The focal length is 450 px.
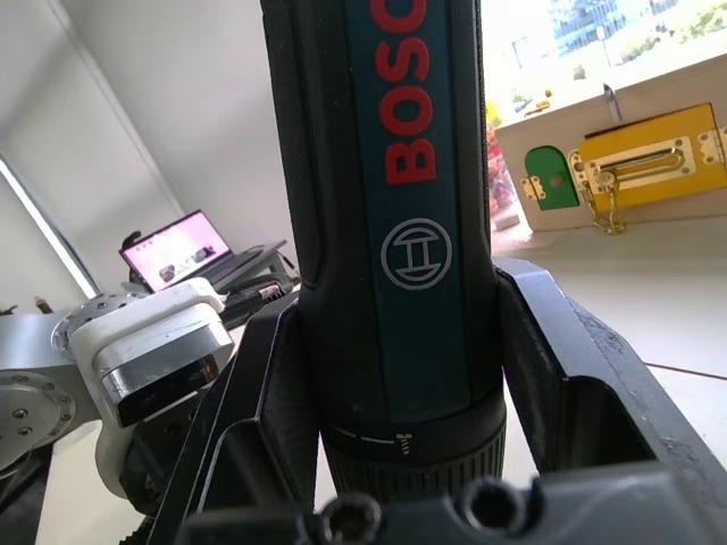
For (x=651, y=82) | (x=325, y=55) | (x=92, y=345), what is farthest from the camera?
(x=651, y=82)

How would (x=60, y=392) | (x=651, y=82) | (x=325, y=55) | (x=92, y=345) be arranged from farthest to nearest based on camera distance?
(x=651, y=82) > (x=60, y=392) > (x=92, y=345) > (x=325, y=55)

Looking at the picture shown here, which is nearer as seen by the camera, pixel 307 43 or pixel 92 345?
pixel 307 43

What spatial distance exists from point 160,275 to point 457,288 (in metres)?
1.450

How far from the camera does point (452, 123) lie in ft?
0.209

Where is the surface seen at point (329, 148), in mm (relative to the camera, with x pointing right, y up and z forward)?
(-5, 17, 64)

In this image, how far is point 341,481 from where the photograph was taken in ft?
0.286

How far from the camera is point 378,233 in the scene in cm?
6.6

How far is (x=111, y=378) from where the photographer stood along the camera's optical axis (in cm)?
15.0

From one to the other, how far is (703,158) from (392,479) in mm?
405

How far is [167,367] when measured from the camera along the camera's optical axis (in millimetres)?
152

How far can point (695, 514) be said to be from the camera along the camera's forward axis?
0.042 metres

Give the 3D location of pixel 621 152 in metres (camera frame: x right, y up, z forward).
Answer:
(0.227, 0.103, 0.387)

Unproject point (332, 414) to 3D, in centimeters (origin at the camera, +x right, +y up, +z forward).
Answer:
(-0.6, -2.7, 8.2)

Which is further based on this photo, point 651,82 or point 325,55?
point 651,82

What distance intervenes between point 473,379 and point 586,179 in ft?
1.367

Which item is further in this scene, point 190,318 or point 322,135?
point 190,318

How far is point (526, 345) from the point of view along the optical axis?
0.218ft

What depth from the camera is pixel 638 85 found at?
356 millimetres

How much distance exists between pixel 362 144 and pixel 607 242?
0.421 metres

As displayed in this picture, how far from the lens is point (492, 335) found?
78 millimetres

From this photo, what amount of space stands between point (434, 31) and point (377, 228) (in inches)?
1.11
